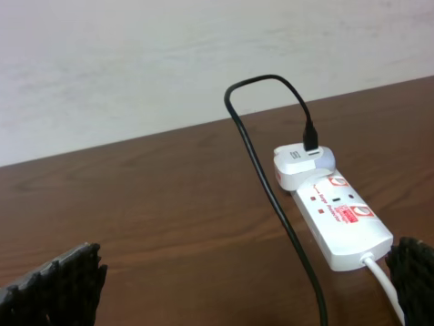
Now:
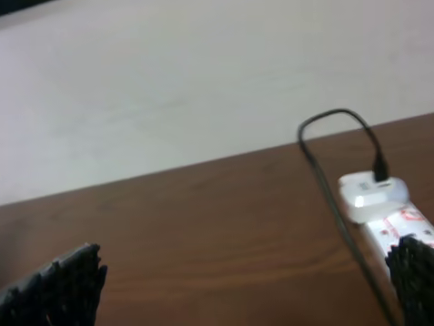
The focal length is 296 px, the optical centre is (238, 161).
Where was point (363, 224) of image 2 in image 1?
[294, 191]
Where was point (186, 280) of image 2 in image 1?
[111, 259]
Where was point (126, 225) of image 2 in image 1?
[42, 206]
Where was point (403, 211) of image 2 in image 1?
[330, 178]
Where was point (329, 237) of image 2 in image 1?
[262, 206]
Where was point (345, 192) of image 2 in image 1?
[277, 161]
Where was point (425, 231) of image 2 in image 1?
[348, 196]
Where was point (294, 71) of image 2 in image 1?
[229, 42]
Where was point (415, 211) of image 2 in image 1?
[340, 178]
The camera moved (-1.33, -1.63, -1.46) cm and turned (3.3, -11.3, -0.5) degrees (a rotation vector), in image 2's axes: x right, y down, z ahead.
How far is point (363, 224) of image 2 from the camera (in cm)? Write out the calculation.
Same point in image 1: (294, 191)
Lens distortion: small
With the camera's turn undone = (294, 191) rotated by (-3.3, 11.3, 0.5) degrees = (358, 212)
Disparity in y = 212 - 224 = -12 px
Pixels from centre = 212 - 161 = 51 px
Depth = (focal length * move down - pixels from centre * move ahead) / disparity = (296 * (-1.63) - 51 * (-1.46)) / (-12) = (-482.48 - (-74.46)) / (-12) = -408.02 / (-12) = 34.0 cm
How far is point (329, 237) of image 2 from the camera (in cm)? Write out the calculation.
Same point in image 1: (262, 206)
Lens distortion: small
With the camera's turn undone = (262, 206) rotated by (-3.3, 11.3, 0.5) degrees = (323, 226)
Disparity in y = 226 - 237 = -11 px
Pixels from centre = 226 - 161 = 65 px
Depth = (focal length * move down - pixels from centre * move ahead) / disparity = (296 * (-1.63) - 65 * (-1.46)) / (-11) = (-482.48 - (-94.9)) / (-11) = -387.58 / (-11) = 35.2 cm
